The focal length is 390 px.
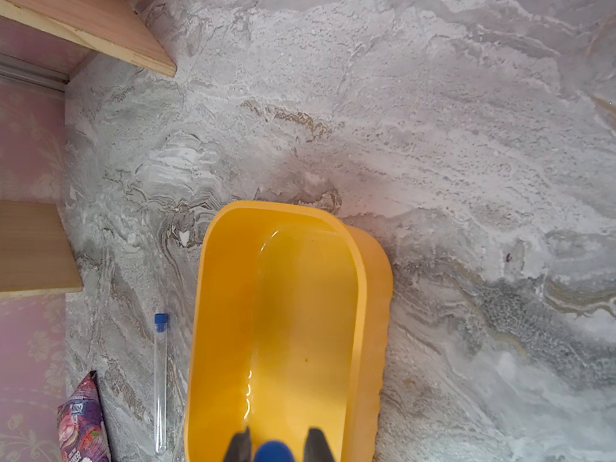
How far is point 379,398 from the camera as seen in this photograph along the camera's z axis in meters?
0.297

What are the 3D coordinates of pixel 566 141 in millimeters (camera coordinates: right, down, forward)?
(147, -48, 240)

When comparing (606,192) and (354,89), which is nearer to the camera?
(606,192)

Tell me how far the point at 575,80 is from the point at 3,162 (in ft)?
2.737

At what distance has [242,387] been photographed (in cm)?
37.6

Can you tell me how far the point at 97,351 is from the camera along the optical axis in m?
0.594

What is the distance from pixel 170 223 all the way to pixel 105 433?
0.328m

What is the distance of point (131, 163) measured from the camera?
21.60 inches

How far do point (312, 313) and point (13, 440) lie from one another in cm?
66.8

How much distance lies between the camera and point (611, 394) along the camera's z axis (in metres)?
0.225

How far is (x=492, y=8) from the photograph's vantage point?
0.266 metres

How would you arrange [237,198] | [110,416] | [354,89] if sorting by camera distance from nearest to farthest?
[354,89], [237,198], [110,416]

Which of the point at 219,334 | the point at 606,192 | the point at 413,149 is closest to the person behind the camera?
the point at 606,192

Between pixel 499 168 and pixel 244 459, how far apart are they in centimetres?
23.7

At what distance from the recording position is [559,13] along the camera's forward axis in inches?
9.62

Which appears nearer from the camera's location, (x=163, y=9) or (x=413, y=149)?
(x=413, y=149)

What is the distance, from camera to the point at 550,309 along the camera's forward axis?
0.793 ft

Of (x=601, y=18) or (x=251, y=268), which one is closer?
(x=601, y=18)

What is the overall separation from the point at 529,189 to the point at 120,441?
0.587 metres

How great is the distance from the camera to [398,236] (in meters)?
0.300

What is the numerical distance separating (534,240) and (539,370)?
2.81 inches

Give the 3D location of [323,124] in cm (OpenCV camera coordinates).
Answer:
(1.1, -8.7, 34.4)

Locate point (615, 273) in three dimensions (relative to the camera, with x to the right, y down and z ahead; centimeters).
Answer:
(16.2, 2.1, 22.5)
